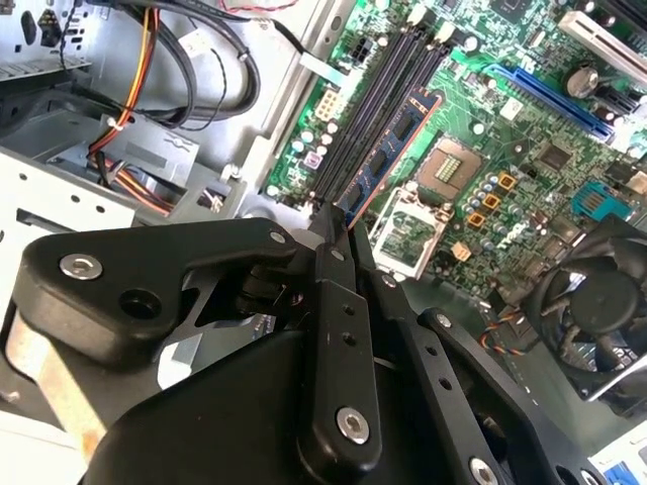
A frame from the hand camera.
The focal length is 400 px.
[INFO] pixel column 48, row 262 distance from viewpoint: 2.6 inches.
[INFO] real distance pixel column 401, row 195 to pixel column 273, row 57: 5.5 inches.
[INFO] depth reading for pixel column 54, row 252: 2.7 inches.
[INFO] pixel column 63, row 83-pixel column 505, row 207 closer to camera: Pixel column 63, row 83.
